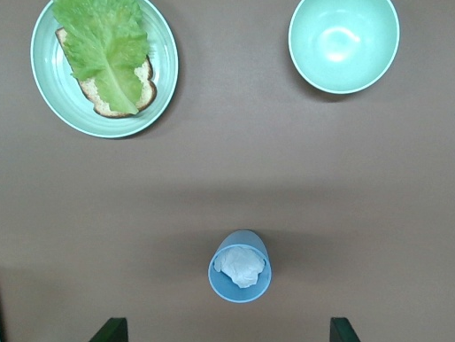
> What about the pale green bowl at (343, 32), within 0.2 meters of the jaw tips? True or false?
false
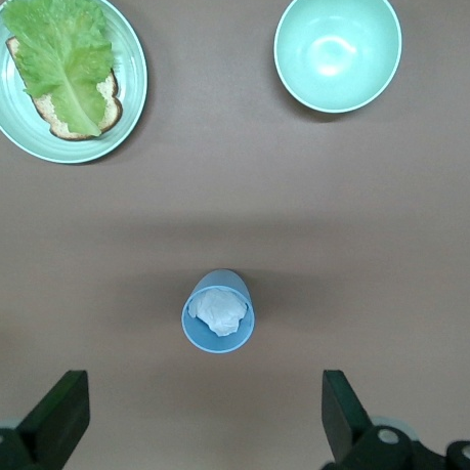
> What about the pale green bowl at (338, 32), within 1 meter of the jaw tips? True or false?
true
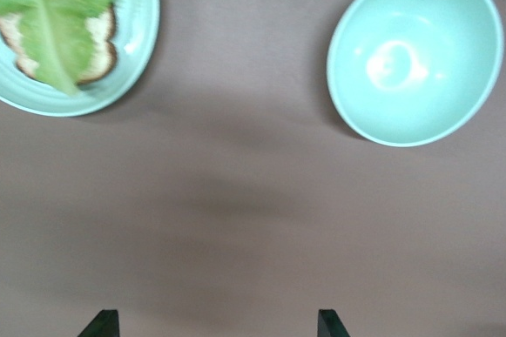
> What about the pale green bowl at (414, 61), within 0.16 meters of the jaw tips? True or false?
false
